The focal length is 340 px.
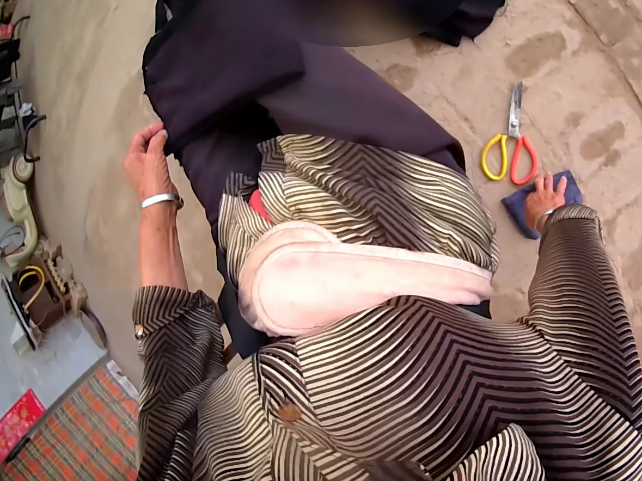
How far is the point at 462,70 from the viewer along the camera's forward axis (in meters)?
0.589

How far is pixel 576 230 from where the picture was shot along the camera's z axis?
309 mm

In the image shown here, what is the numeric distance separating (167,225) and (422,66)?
58.5cm

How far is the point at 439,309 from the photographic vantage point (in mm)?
228

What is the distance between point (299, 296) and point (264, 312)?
0.038 meters

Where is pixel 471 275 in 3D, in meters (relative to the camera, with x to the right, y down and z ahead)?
(0.138, 0.034, 0.286)

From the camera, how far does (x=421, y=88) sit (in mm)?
637

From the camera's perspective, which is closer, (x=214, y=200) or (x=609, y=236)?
(x=214, y=200)

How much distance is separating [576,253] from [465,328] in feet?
0.573

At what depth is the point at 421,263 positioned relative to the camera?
0.889 ft

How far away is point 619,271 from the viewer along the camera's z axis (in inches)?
21.82

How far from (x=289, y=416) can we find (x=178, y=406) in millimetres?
154

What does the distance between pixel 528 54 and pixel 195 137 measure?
2.090 feet

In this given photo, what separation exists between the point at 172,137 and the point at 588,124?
76.3cm

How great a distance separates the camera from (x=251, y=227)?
34.3cm

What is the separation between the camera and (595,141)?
0.510m

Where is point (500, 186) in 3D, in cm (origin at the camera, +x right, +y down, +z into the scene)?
(38.4, -11.9, 64.5)

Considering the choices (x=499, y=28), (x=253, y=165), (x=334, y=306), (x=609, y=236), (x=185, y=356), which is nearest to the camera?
(x=334, y=306)

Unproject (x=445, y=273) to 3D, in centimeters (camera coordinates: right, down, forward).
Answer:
(10.6, 2.9, 27.1)

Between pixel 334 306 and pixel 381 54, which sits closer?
pixel 334 306

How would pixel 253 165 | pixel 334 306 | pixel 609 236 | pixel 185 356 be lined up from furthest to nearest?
1. pixel 609 236
2. pixel 253 165
3. pixel 185 356
4. pixel 334 306

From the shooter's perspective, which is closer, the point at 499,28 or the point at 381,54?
the point at 499,28

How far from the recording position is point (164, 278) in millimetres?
368
